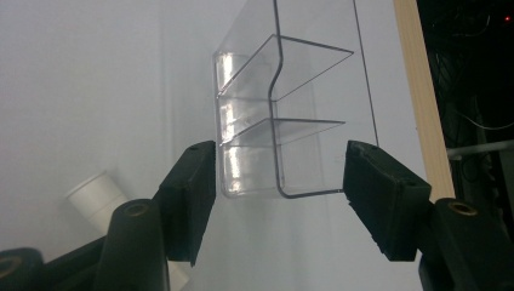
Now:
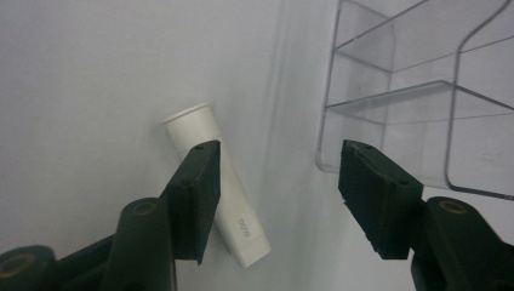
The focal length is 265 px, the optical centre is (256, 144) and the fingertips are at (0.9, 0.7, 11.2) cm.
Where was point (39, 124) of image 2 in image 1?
out of view
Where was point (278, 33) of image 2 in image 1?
[164, 94]
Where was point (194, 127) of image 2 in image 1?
[95, 194]
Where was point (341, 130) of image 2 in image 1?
[239, 160]
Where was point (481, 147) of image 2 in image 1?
[331, 152]
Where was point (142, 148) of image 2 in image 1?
[53, 223]
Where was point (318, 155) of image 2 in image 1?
[223, 186]
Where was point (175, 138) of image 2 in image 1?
[79, 207]
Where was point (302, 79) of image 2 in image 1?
[194, 126]
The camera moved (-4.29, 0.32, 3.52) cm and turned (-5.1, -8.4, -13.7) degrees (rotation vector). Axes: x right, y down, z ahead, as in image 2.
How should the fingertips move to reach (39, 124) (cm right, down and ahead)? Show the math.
Match in image 1: out of view, so can't triangulate
Depth by eye ≈ 12.5 cm
Right of the camera ≈ -10.4 cm
Down from the camera ≈ -1.0 cm
Offset = (right, down, depth) - fingertips = (-10.4, -1.0, 12.5) - (0.9, 0.7, 11.2) = (-11.3, -1.7, 1.3) cm
Between the fingers? no
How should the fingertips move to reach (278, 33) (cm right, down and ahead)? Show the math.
Match in image 1: (164, 94)
Lens distortion: small
Corrected for the turn = (164, 94) rotated by (5.1, 8.4, 13.7) degrees = (221, 56)
Parallax in x = 221 - 278 = -57 px
Pixels from centre = 221 - 256 = -35 px
Depth = (focal length × move right - pixels from centre × move ahead) / parallax = (265 × (-4.29) - (-35) × 3.52) / (-57) = (-1136.85 - (-123.2)) / (-57) = -1013.65 / (-57) = 17.8 cm
Right of the camera = (x - centre x) × depth / focal length = (278 - 256) × 17.8 / 265 = 1.5 cm
Down from the camera = (y - centre y) × depth / focal length = (33 - 144) × 17.8 / 265 = -7.5 cm
Offset = (right, down, depth) - fingertips = (1.5, -7.5, 17.8) - (0.9, 0.7, 11.2) = (0.6, -8.2, 6.6) cm
Between the fingers? no
